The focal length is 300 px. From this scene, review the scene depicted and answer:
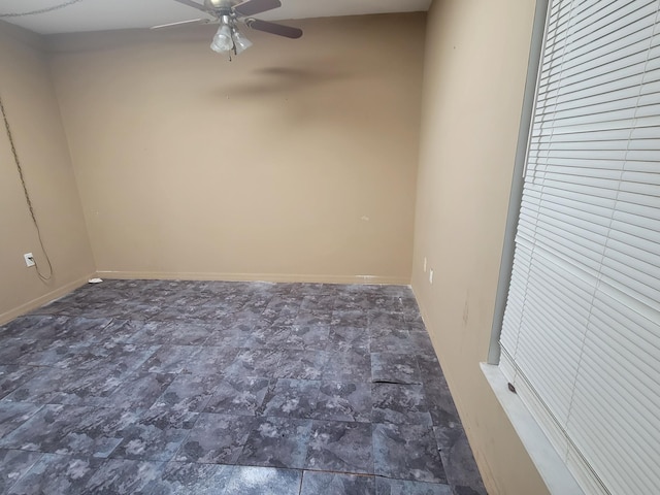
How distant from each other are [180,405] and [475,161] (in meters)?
2.04

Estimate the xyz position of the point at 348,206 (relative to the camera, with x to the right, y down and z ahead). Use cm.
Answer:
(19, -42, 312)

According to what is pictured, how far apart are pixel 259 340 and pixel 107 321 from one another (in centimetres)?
143

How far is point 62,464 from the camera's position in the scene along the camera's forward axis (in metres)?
1.38

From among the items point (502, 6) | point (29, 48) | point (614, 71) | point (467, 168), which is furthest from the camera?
point (29, 48)

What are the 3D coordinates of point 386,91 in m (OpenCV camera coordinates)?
(0.52, -1.46, 2.81)

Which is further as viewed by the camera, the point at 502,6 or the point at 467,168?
the point at 467,168

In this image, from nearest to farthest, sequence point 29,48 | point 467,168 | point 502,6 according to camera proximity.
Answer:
point 502,6 < point 467,168 < point 29,48

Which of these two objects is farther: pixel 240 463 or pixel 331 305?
pixel 331 305

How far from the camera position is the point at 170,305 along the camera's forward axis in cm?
289

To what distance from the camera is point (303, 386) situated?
1832 millimetres

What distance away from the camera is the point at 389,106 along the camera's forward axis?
2.84 m

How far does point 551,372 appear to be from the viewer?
2.99ft

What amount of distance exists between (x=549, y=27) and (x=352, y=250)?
2.45 m

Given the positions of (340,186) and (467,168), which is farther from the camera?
(340,186)

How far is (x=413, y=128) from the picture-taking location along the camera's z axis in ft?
9.42

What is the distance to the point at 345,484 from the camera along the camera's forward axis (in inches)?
50.1

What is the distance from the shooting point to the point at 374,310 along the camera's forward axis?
2.71 m

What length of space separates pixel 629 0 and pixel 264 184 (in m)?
2.82

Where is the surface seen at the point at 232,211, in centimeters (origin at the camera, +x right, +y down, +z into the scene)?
(-105, -38, 325)

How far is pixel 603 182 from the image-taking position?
74cm

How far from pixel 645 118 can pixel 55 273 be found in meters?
4.26

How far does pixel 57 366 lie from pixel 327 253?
2.32 m
